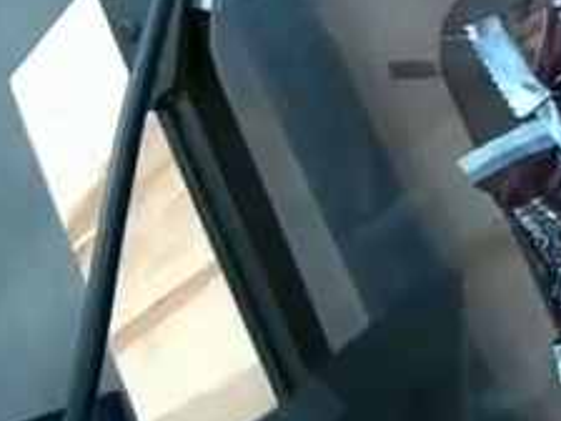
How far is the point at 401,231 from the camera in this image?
0.885 ft

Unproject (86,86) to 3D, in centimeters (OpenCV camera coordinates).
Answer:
(-8.3, -5.6, 38.7)

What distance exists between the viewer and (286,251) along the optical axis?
30.5 cm

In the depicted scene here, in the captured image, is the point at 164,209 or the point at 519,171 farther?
the point at 164,209

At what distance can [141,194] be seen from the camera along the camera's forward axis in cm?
37.1

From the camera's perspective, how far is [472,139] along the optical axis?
246 mm

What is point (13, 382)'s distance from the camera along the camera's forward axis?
222.2 centimetres

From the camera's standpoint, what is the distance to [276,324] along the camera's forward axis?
299mm

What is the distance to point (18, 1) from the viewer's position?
6.586ft

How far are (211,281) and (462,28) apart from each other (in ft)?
0.509

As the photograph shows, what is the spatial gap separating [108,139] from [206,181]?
3.27 inches

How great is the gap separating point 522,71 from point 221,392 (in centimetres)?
19.8

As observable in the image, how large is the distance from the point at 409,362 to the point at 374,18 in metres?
0.206

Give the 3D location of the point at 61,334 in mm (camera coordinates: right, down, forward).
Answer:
(-481, 280, 2040)

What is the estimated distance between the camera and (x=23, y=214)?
2093 mm

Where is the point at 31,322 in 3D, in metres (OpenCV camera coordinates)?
(-0.568, 0.260, 2.127)

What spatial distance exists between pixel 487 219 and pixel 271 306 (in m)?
0.090

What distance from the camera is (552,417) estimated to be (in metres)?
0.238
